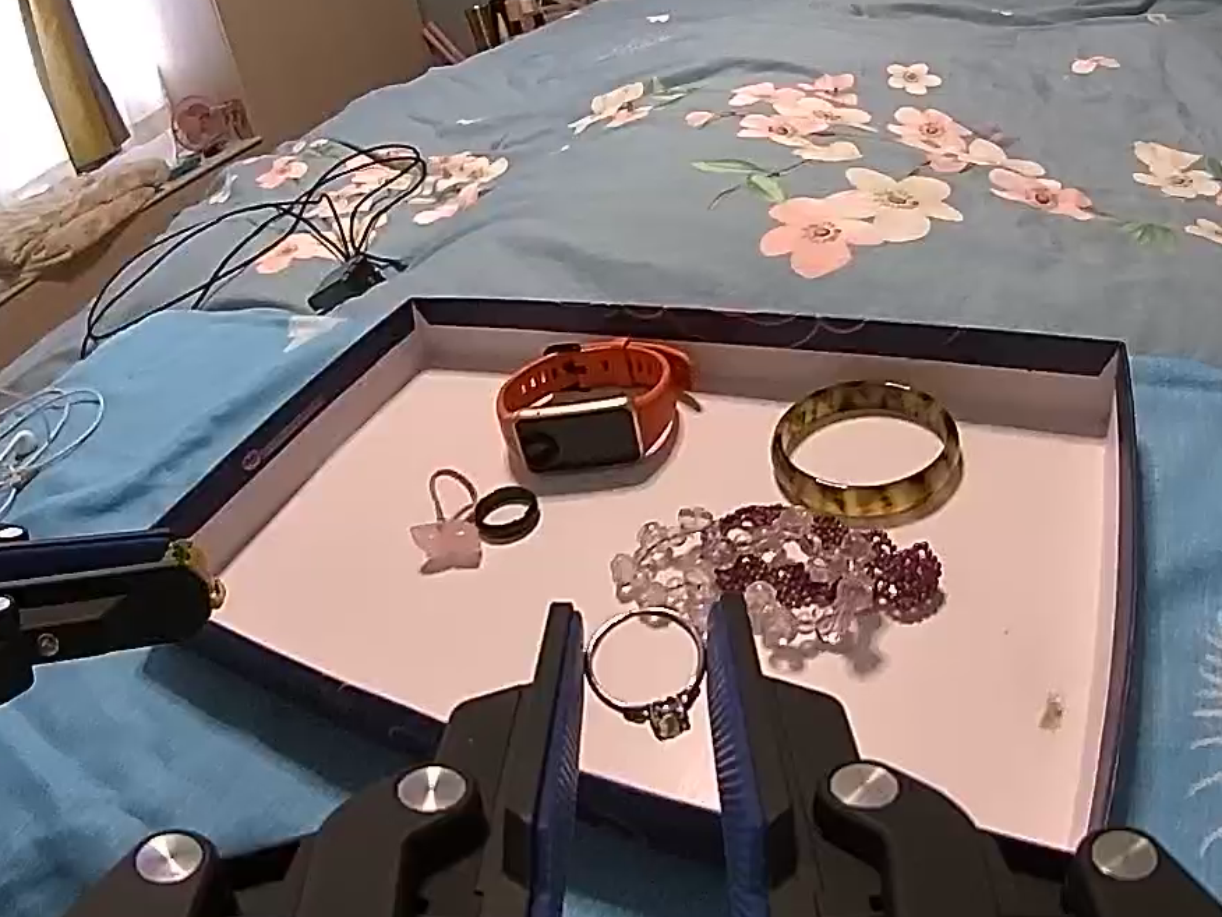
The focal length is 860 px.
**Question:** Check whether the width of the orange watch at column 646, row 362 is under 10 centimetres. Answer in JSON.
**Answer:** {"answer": true}

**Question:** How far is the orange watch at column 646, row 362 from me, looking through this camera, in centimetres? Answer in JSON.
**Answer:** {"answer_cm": 32.7}

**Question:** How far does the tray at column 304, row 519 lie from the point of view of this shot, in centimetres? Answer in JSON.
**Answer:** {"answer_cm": 30.9}

